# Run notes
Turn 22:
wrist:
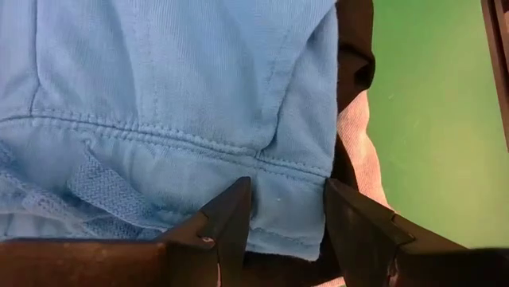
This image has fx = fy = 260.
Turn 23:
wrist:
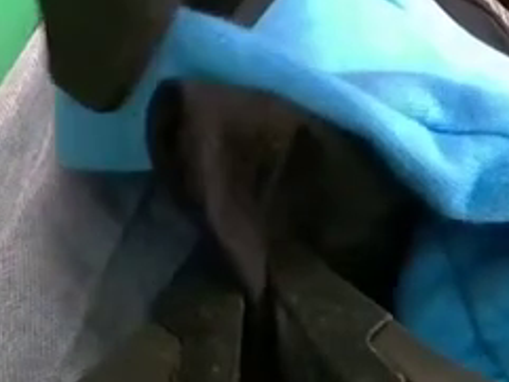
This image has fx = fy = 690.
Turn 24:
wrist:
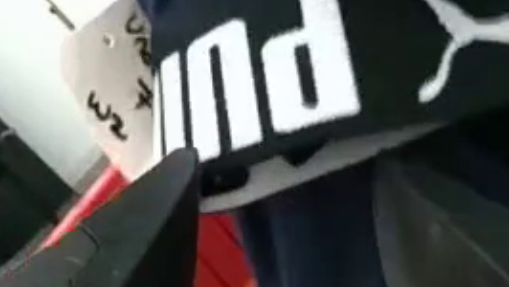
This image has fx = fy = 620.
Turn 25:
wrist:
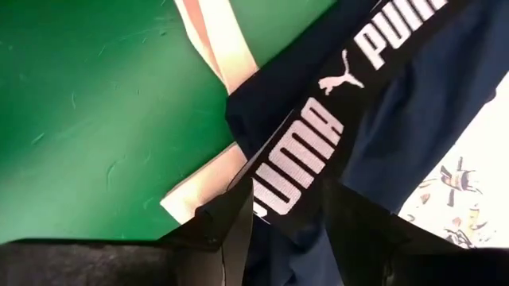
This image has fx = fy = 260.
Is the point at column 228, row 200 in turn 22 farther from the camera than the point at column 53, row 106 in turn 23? nope
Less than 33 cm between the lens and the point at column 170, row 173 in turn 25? yep
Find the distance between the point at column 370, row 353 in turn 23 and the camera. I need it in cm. 6.7 cm
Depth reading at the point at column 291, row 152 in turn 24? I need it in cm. 10.5 cm
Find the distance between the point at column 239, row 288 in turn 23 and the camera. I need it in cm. 8.2 cm
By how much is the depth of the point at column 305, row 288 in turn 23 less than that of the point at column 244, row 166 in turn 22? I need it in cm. 2.8 cm
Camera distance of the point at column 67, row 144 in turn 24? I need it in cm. 420.2 cm
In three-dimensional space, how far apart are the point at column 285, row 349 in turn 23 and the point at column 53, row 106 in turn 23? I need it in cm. 11.9 cm
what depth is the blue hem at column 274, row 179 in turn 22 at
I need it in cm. 10.8 cm
